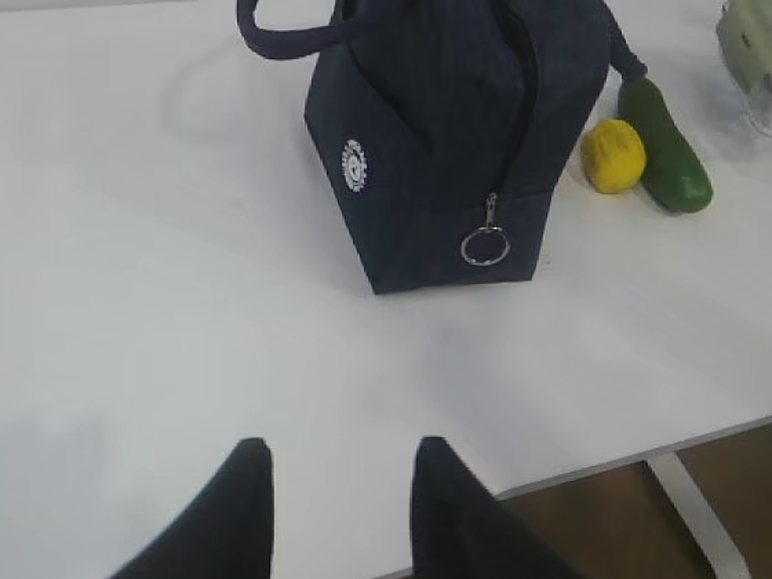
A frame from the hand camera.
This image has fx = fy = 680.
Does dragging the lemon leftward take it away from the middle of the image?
no

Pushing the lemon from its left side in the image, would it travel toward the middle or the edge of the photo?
the edge

